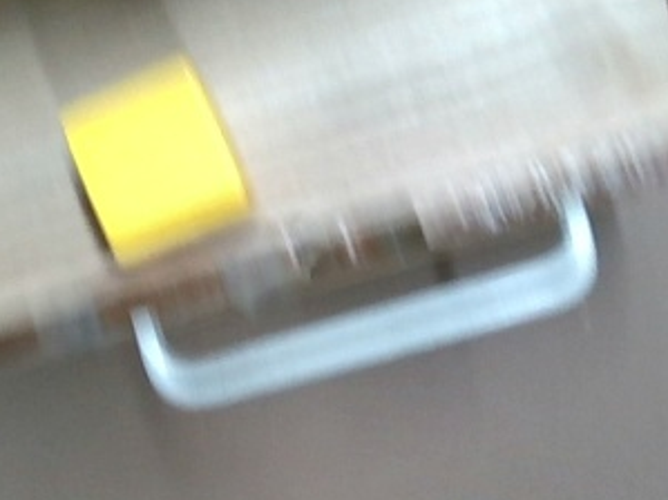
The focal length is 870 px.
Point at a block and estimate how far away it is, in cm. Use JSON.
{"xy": [155, 157], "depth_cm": 29.1}
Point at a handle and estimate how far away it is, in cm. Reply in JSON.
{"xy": [376, 329], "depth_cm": 38.5}
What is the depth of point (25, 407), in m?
0.47
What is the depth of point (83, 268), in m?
0.34
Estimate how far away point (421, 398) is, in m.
0.46
